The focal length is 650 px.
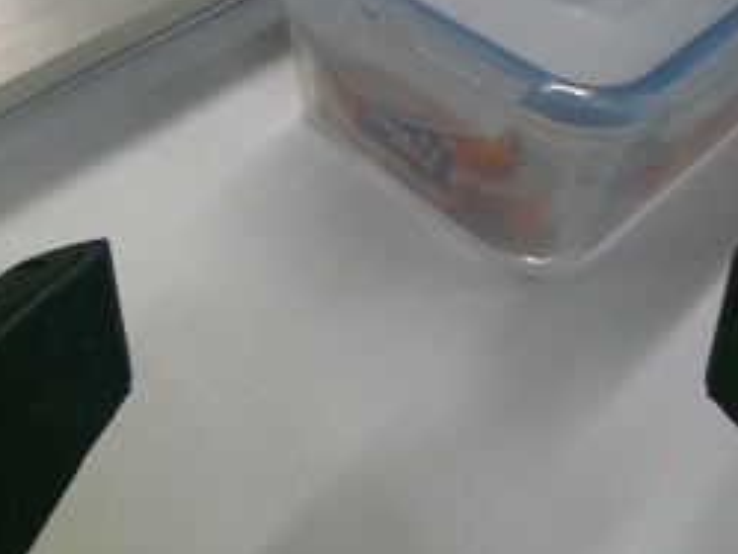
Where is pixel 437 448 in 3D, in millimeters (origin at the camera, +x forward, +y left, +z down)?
(153, -16, 41)

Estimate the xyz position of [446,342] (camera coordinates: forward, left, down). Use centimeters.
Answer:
(17.2, -2.1, 1.7)

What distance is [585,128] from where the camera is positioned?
133mm

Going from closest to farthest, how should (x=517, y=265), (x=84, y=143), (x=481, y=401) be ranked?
1. (x=481, y=401)
2. (x=517, y=265)
3. (x=84, y=143)

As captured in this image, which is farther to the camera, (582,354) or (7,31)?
(7,31)

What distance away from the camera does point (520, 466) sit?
15.0 cm

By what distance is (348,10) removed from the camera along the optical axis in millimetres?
165

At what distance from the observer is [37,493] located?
0.07 metres

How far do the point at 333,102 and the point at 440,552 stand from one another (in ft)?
0.45

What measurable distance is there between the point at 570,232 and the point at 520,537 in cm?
7.5

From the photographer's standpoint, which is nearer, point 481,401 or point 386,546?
point 386,546

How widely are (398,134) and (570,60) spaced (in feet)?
0.20

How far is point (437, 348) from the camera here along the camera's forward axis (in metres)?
0.17

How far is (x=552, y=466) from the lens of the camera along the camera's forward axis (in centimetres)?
15.0

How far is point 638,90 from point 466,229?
0.07 metres

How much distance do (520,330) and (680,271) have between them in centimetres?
5.3

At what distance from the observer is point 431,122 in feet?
0.56

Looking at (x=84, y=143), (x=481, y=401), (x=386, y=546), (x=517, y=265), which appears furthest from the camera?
(x=84, y=143)

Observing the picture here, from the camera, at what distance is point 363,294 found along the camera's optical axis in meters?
0.18

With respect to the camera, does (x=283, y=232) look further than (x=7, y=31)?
No

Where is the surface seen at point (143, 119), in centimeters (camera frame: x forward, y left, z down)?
(22.9, 8.0, -5.6)

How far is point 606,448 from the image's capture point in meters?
0.15
